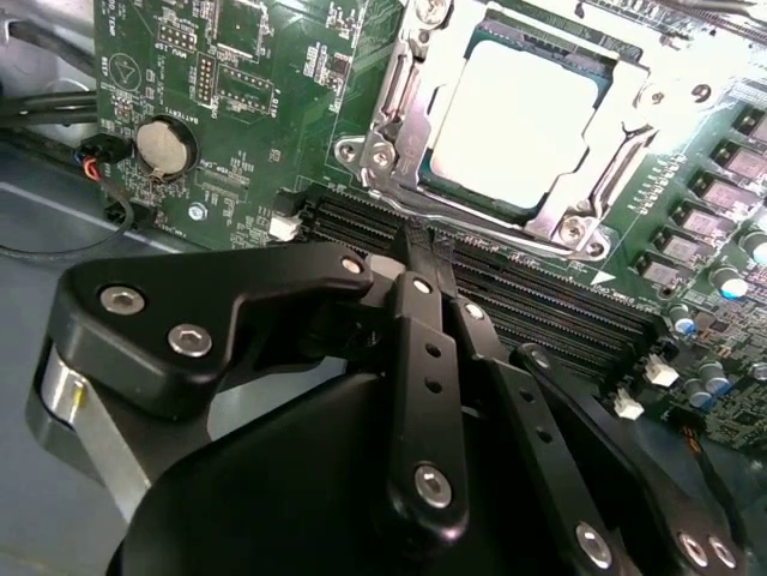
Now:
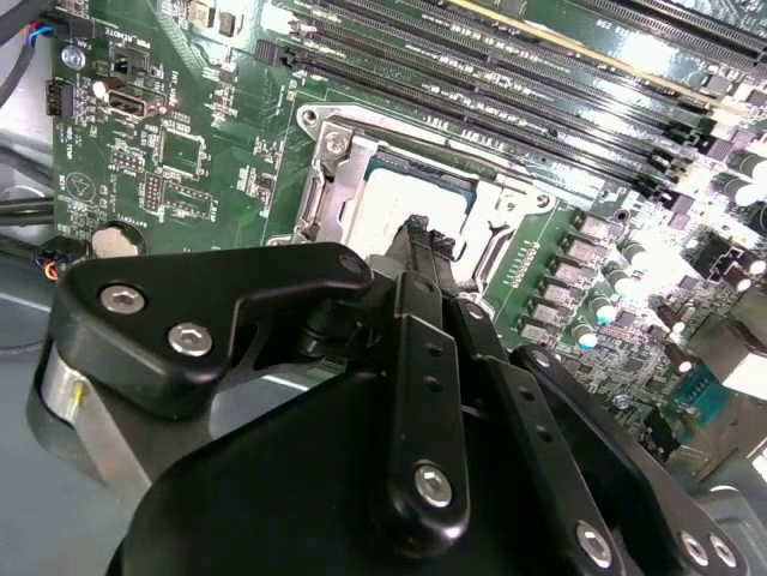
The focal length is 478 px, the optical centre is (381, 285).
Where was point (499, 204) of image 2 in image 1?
[640, 96]
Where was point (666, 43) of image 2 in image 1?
out of view
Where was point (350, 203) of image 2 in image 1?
[443, 90]
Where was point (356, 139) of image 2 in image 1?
[459, 0]
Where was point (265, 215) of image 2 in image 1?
[335, 109]
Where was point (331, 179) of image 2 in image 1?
[421, 58]
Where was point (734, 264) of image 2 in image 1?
out of view
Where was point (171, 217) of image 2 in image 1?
[226, 112]
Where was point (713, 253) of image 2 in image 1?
out of view
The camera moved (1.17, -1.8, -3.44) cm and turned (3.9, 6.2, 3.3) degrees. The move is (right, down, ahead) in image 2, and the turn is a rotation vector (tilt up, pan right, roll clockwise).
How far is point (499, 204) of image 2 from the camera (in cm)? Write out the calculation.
In image 1: (640, 96)
Lens distortion: small
Corrected for the turn = (640, 96) rotated by (-3.9, -6.2, -3.3) degrees = (562, 129)
Shift in y = 129 − 204 = -75 px
Pixels from centre = 129 − 285 = -156 px
Depth = (focal length × move down − pixels from centre × move ahead) / shift = (478 × (-1.8) − (-156) × (-3.44)) / (-75) = (-860.4 − 536.64) / (-75) = -1397.04 / (-75) = 18.6 cm
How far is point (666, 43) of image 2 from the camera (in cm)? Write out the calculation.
In image 1: out of view, so can't triangulate
Depth by eye ≈ 15.5 cm
